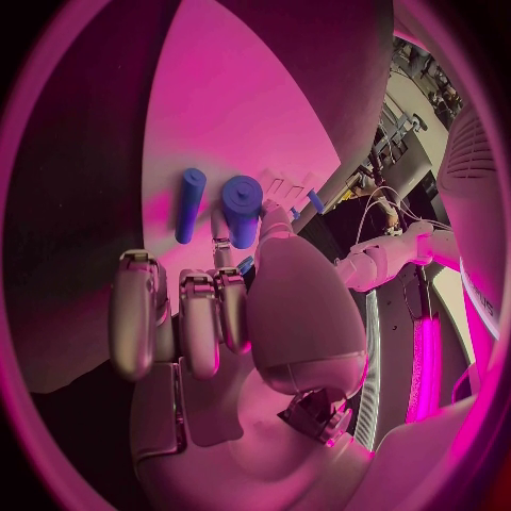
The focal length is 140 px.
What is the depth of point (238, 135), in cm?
8.5
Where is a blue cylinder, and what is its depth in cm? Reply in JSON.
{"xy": [194, 181], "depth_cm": 7.6}
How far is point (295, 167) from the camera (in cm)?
17.0
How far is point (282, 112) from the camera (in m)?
0.089
